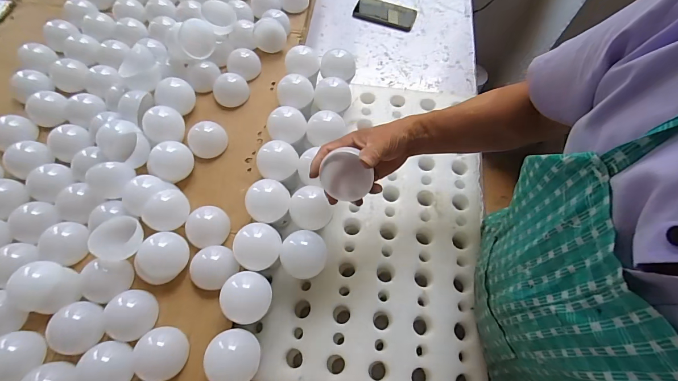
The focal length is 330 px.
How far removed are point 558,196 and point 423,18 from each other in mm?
783

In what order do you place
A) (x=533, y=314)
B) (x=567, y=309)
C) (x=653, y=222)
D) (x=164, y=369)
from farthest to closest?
(x=164, y=369)
(x=533, y=314)
(x=567, y=309)
(x=653, y=222)

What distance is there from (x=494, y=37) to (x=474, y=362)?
1.32 metres

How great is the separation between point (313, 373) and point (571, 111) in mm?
454

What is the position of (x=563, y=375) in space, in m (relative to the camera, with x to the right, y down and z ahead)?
(0.203, 0.167, 0.299)

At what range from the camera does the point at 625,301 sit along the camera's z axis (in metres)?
0.22

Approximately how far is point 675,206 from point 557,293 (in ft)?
0.43

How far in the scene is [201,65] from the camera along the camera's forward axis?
632 mm

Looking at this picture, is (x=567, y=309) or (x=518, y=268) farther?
(x=518, y=268)

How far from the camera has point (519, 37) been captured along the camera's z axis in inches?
54.51

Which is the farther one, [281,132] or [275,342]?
[281,132]

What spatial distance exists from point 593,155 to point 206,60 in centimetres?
63.7

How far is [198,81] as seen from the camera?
0.63 m

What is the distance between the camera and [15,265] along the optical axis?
0.47 meters

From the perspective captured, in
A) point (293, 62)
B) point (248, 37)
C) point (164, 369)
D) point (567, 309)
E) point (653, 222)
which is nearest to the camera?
point (653, 222)

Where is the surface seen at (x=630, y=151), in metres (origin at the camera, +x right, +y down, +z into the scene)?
(0.203, -0.027, 0.231)

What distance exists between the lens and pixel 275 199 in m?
0.49

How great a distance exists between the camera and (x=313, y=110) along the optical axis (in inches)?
23.49

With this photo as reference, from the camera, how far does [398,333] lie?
0.49 m

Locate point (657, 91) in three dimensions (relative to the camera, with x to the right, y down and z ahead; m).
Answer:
(0.216, -0.067, 0.225)

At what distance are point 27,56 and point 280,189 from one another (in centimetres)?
59.9

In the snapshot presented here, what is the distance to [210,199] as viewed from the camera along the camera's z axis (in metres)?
0.54

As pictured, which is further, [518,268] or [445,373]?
[445,373]
